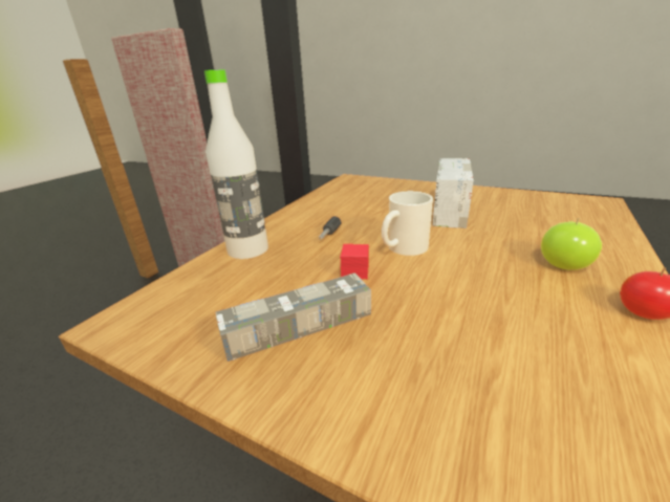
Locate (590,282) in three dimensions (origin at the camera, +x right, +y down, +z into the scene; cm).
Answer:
(37.3, 4.6, 50.0)

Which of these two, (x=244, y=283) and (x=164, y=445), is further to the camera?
(x=164, y=445)

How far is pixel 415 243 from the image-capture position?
0.59 metres

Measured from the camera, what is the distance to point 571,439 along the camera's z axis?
0.964 feet

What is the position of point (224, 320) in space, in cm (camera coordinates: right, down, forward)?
(-12.8, 8.0, 39.7)

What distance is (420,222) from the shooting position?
1.878ft

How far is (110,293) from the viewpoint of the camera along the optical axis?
1.70m

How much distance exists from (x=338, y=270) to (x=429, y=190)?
0.47 meters

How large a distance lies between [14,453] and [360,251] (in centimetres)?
120.1

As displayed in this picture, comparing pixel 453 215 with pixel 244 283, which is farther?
pixel 453 215

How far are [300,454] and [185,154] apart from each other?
144.0cm

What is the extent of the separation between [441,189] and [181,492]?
0.96 metres

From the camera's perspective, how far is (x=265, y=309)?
411 mm

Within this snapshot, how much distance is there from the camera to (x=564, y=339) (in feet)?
1.31

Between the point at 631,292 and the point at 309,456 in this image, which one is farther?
the point at 631,292

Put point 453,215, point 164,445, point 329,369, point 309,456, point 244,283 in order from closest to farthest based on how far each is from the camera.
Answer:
point 309,456
point 329,369
point 244,283
point 453,215
point 164,445

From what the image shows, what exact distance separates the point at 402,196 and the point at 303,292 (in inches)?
11.30

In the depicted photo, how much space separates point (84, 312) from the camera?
156.6 cm

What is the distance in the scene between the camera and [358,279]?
461 millimetres

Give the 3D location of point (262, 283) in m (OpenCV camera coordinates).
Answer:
(-0.114, 0.051, 0.540)

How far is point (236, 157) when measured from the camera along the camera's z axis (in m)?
0.54

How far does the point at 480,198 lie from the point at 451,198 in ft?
0.70

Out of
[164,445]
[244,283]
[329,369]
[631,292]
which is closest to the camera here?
[329,369]
